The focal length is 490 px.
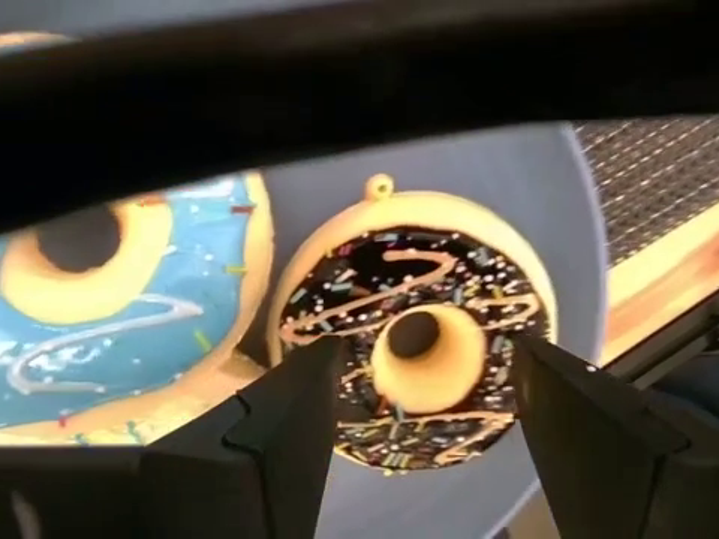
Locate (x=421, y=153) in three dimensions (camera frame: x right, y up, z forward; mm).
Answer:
(17, 32, 134)

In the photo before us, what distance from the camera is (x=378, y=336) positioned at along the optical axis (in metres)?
0.118

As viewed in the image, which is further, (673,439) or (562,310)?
(562,310)

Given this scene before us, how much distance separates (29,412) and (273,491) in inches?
2.78

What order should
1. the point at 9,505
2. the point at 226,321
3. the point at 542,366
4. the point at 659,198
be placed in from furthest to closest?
the point at 659,198 → the point at 226,321 → the point at 542,366 → the point at 9,505

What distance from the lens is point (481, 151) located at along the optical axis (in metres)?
0.134

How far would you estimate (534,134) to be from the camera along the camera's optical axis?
129 mm

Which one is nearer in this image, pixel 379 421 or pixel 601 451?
pixel 601 451

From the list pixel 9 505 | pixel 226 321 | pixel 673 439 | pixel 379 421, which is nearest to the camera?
pixel 9 505

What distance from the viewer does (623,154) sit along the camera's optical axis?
158 mm

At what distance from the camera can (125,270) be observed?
0.336ft

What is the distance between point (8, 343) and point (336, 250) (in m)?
0.068

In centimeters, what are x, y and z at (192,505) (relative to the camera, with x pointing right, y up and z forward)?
(-1.4, -2.0, 4.2)

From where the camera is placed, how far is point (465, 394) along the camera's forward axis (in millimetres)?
128

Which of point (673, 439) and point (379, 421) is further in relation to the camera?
point (379, 421)

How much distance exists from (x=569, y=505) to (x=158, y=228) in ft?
0.308

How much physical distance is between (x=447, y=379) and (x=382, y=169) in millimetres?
60

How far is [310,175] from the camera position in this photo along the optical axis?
133 millimetres

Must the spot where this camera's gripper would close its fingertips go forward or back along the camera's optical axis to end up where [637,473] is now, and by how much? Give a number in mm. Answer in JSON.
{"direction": "back", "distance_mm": 48}

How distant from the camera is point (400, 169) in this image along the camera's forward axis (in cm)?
13.5

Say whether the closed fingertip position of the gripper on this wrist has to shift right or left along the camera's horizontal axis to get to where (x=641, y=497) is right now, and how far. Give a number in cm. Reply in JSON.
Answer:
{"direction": "right", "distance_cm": 2.0}

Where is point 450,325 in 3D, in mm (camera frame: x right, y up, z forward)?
(24, -15, 126)

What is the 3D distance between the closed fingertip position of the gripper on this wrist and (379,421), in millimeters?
30

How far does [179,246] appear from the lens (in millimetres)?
103

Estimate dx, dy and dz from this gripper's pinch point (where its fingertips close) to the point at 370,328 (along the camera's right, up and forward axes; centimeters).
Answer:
(-1.4, 0.6, 0.9)

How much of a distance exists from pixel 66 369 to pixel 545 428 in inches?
3.75
